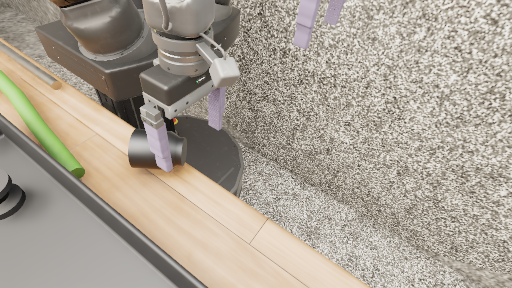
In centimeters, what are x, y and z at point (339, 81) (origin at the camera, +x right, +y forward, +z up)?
(31.1, 102.5, 23.3)

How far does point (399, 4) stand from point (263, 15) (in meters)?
0.472

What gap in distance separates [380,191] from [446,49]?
2.139 ft

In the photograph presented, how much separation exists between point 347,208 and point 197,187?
3.633ft

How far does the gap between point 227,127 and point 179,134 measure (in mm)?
377

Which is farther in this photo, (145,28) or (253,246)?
(145,28)

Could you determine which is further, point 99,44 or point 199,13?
point 99,44

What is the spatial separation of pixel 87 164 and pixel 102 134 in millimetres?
75

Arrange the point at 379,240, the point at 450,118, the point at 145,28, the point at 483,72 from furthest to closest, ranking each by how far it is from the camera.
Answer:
the point at 379,240, the point at 450,118, the point at 483,72, the point at 145,28

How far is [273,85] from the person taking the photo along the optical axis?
1.219m

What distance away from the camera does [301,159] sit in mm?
1397

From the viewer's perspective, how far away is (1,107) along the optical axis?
0.565 metres

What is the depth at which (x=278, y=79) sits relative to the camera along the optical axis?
1.183 meters

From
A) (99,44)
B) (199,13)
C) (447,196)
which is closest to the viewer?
(199,13)

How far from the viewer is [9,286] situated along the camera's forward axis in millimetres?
352

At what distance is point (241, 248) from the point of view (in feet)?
1.393

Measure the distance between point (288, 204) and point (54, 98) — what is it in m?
1.067

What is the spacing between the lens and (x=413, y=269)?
1.228 m

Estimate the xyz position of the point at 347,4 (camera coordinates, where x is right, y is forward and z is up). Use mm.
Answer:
(285, 857, 435)

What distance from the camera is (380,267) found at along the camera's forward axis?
3.996 ft

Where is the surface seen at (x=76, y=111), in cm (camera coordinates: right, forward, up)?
(-37.9, 58.1, 6.9)

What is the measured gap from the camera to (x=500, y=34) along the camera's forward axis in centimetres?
69.5

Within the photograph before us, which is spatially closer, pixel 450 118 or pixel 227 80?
pixel 227 80
